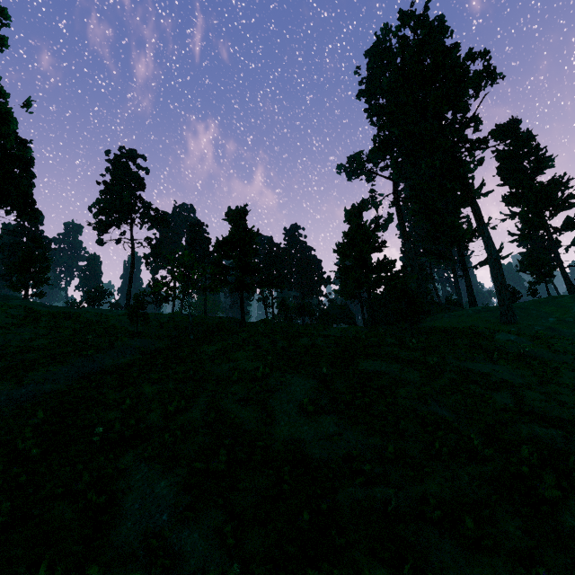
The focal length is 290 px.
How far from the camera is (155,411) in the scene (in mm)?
10914

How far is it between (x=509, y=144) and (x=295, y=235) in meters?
50.0

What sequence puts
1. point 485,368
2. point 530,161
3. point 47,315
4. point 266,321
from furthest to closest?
point 530,161 > point 266,321 > point 47,315 > point 485,368

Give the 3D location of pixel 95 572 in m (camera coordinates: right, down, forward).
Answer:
(-3.62, 5.38, 5.43)

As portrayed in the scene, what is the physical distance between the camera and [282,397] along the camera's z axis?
11.9 meters

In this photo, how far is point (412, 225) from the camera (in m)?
78.0

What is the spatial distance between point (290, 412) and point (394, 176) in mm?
46363

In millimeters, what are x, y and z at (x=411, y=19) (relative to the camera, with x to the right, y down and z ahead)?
(17510, -38012, 40750)

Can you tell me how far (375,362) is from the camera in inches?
647

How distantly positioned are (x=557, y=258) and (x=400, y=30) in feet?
158

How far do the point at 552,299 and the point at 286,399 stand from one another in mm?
53318

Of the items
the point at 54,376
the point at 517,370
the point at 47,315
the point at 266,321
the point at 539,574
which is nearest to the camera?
the point at 539,574

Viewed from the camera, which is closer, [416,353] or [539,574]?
[539,574]

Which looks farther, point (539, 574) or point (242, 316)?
point (242, 316)

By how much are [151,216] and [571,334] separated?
206ft

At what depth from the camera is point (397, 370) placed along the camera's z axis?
15.9 m

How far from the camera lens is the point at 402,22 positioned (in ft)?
144

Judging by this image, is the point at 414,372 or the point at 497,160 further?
the point at 497,160

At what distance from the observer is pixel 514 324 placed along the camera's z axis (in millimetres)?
32094

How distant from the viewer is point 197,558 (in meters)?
5.72

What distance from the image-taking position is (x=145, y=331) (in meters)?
29.0

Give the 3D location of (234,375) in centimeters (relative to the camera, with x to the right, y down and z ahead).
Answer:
(-246, 415, 1347)

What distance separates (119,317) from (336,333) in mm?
23739
